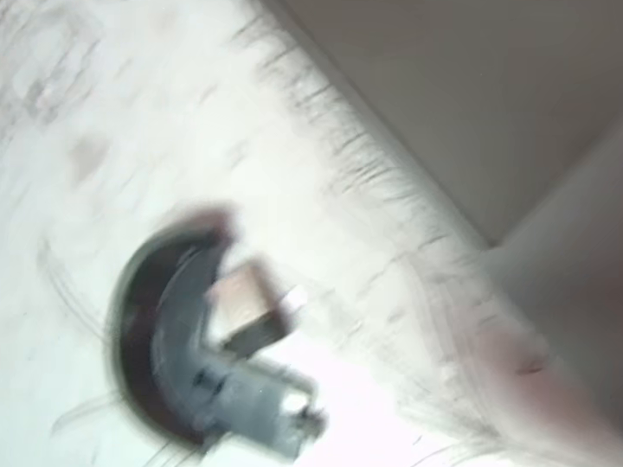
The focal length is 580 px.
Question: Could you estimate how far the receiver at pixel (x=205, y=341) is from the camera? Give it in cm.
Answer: 16.6 cm

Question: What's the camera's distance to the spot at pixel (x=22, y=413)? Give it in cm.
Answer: 19.7 cm

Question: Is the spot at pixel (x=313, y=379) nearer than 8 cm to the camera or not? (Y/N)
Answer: N

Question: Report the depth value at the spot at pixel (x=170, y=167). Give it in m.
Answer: 0.166 m

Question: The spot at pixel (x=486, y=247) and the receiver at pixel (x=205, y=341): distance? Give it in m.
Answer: 0.078 m

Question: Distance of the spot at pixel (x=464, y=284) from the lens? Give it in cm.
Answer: 13.2 cm

